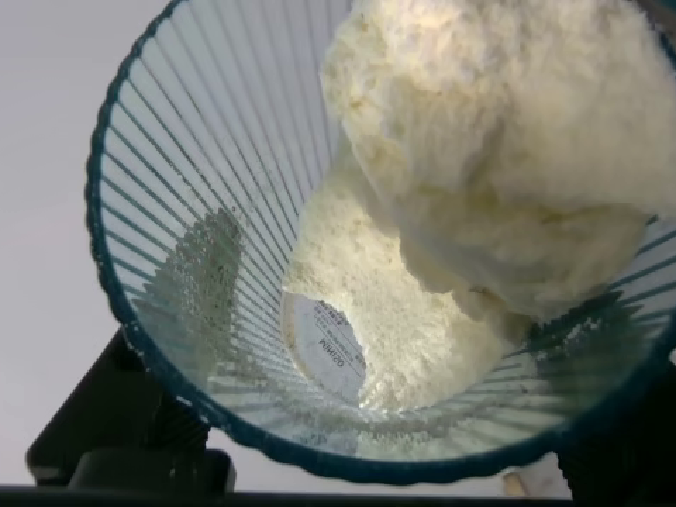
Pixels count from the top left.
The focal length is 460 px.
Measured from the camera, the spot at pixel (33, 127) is 14 in away.
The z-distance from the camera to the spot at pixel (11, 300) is 16 in.
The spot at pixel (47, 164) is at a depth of 15 in.
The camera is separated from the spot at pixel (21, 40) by 14 in.
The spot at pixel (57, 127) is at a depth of 15 in.
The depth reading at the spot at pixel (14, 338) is 16 in.
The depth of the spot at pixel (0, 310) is 16 in.
